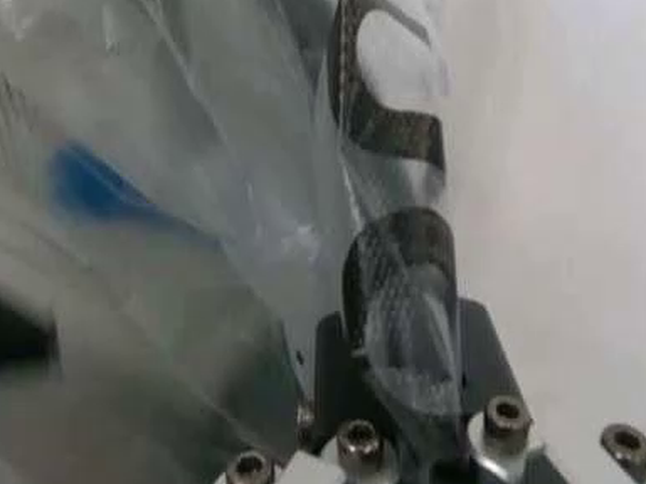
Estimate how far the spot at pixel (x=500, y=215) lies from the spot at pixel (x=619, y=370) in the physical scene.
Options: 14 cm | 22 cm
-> 14 cm
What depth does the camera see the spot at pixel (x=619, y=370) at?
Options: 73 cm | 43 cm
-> 43 cm
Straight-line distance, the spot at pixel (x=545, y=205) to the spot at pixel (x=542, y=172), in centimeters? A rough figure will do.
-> 2 cm
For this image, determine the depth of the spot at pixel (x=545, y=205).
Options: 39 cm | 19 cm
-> 39 cm
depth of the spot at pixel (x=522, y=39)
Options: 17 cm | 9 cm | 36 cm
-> 36 cm
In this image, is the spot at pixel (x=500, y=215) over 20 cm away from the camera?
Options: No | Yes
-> Yes
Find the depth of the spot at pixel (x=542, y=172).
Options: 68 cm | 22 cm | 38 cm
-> 38 cm
